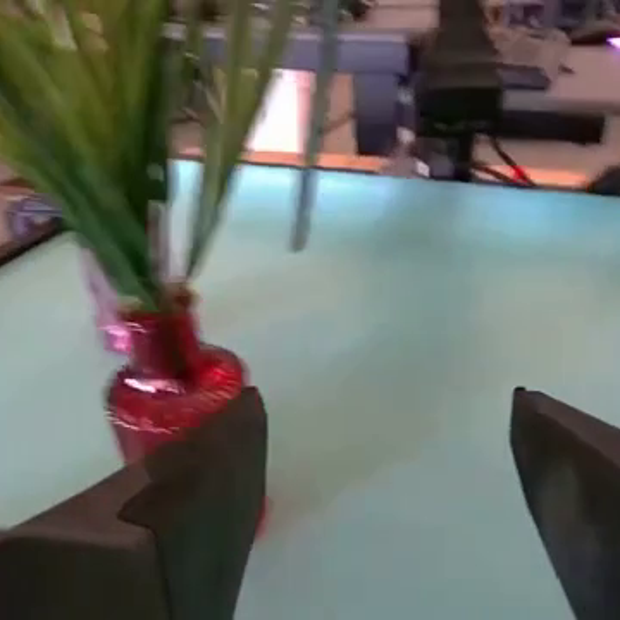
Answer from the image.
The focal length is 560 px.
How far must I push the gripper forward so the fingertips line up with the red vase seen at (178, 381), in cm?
About 10.3cm, forward only.
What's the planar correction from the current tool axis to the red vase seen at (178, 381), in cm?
It's 7.6cm to the left and 4.5cm down in the gripper's frame.
